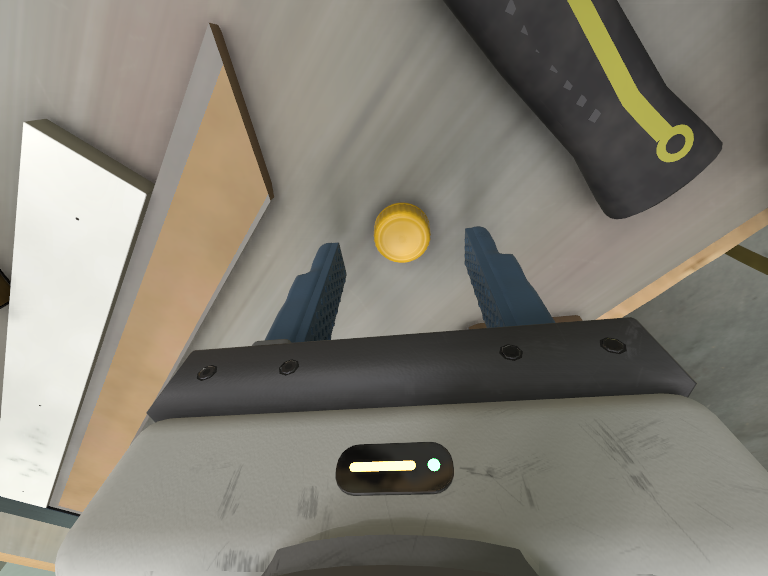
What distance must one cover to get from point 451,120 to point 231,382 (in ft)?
0.467

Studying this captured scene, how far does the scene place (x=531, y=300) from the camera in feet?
0.333

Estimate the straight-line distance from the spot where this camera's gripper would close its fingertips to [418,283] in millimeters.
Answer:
44

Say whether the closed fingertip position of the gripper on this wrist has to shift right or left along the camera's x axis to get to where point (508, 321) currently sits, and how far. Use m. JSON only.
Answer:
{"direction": "right", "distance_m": 0.028}

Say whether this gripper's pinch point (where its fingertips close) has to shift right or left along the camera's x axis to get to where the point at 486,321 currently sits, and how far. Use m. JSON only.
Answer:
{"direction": "right", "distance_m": 0.029}

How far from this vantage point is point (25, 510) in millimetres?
408

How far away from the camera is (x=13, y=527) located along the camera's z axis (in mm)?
479

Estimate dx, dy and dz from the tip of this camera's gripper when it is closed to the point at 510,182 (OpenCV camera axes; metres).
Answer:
(0.056, -0.036, 0.001)

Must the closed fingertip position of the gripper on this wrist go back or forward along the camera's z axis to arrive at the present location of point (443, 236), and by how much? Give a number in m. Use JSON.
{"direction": "forward", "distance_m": 0.020}

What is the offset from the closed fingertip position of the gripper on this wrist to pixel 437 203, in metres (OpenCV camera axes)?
(0.019, -0.027, 0.009)

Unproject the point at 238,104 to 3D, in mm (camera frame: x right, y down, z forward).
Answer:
(-65, -82, 142)

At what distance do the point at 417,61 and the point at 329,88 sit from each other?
40mm

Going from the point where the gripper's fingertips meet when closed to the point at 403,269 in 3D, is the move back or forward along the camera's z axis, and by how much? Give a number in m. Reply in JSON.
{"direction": "forward", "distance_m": 0.033}

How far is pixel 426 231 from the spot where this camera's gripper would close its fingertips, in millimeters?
18

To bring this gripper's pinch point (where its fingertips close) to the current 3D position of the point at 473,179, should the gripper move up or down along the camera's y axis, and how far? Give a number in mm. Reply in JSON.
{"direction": "up", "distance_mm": 38}

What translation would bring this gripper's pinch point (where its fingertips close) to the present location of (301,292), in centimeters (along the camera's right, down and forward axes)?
(-4.2, 2.0, -3.8)

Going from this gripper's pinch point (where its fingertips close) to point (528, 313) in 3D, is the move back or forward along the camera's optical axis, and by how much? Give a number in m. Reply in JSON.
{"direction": "back", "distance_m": 0.066}

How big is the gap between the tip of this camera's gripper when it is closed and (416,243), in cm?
1.3

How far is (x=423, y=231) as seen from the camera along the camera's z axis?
16.7cm

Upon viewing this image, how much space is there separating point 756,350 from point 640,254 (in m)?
1.767
